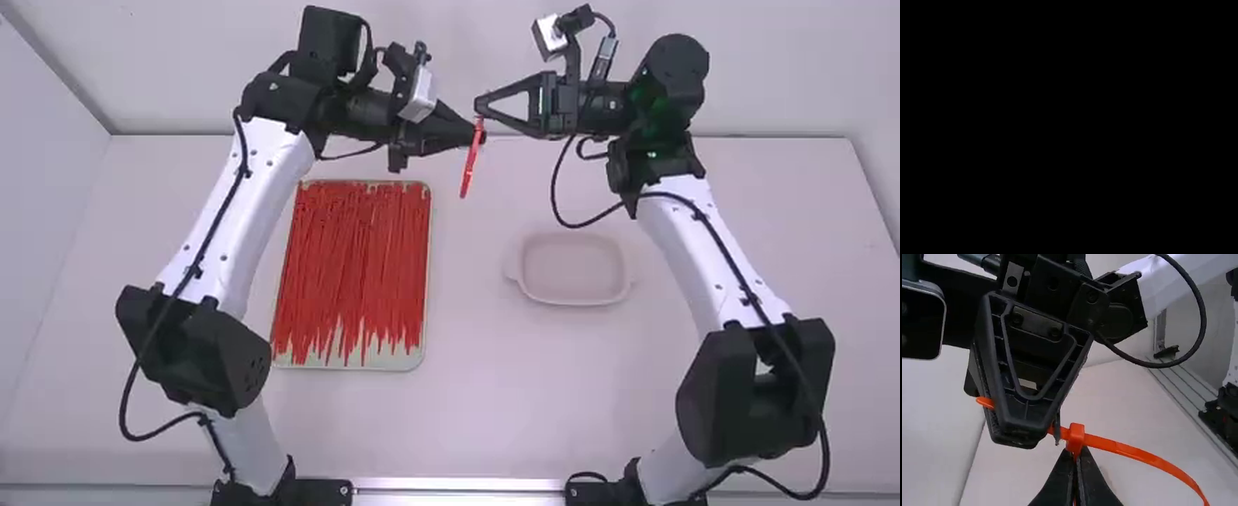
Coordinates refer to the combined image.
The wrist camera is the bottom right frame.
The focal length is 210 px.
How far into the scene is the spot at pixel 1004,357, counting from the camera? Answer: Close to 8.4 centimeters.
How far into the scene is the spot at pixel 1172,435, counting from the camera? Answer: Close to 56.8 centimeters.
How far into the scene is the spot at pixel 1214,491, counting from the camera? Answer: Close to 43.6 centimeters.
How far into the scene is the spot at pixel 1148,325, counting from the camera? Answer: Close to 89.5 centimeters.
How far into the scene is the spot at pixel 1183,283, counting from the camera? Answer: Close to 22.3 centimeters.
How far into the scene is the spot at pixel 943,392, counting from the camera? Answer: Close to 59.6 centimeters.
